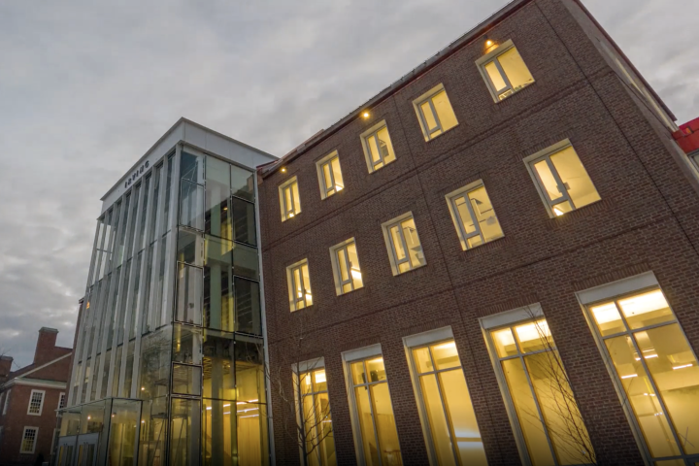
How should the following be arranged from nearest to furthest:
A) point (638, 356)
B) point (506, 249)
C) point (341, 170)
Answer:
point (638, 356), point (506, 249), point (341, 170)

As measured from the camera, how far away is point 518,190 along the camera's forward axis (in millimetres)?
11961

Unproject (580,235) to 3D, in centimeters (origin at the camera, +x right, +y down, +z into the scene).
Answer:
(589, 6, 1064)

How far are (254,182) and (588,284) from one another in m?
15.4

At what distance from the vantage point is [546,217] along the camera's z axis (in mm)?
11297

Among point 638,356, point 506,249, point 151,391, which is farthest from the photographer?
point 151,391

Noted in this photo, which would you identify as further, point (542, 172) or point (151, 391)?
point (151, 391)

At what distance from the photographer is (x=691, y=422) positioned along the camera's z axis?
8602 mm

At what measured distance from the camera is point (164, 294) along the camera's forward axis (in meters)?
15.4

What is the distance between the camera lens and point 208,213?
17.7 metres

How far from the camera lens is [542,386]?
10.4m

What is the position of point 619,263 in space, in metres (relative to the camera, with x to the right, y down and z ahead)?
(6.43, 0.73, 9.91)

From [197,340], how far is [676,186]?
15.0 metres

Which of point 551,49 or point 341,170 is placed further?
point 341,170

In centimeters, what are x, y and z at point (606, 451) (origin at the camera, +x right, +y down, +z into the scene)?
(558, 476, 906)

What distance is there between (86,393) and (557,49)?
21.6m

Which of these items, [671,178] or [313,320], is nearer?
[671,178]

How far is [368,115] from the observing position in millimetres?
16906

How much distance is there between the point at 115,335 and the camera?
17406 millimetres

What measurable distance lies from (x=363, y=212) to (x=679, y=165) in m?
9.33

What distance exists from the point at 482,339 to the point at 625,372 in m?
3.33

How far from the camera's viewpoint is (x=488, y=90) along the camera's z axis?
13.6m

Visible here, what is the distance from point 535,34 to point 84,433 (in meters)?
20.5
